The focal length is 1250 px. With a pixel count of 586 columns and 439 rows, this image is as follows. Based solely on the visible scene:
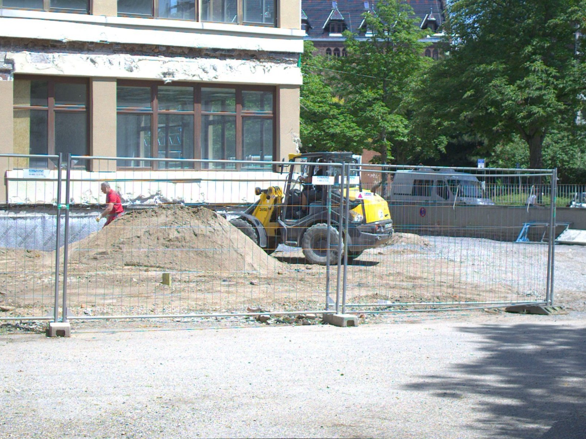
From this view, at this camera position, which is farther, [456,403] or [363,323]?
[363,323]

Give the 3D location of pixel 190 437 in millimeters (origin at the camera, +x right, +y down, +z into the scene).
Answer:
(-671, 1419, 8218)

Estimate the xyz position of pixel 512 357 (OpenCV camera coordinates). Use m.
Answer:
(2.21, 1.39, 12.68)

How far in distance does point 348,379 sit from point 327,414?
1.92 m

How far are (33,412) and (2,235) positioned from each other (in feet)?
79.9

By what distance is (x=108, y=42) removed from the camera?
1347 inches

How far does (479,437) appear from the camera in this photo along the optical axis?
8.27 m

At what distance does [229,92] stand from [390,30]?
1988 centimetres

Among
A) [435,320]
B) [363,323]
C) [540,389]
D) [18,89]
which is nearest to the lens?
[540,389]

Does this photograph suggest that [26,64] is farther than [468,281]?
Yes

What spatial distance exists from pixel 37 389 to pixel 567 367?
4975 mm

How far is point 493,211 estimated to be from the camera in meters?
44.0

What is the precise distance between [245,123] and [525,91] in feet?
42.3

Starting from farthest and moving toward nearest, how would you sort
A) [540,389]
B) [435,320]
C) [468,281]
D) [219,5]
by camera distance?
1. [219,5]
2. [468,281]
3. [435,320]
4. [540,389]

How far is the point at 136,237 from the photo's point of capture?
25157 mm

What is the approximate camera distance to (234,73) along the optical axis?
36.1m

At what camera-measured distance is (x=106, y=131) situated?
34.3m

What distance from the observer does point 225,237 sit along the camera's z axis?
984 inches

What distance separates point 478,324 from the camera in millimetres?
15951

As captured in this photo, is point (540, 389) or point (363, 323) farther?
point (363, 323)

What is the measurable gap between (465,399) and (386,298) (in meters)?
8.95

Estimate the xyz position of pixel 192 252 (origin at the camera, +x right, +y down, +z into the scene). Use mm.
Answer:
(-1978, 658, 24742)

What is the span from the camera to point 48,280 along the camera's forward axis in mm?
21901
